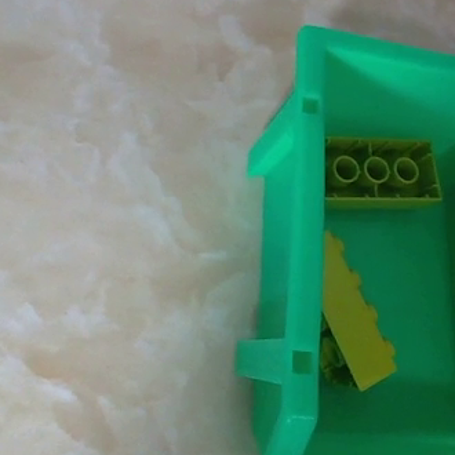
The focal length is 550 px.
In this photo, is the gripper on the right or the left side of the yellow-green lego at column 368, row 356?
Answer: Left
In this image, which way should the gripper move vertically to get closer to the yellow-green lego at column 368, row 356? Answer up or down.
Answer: Down
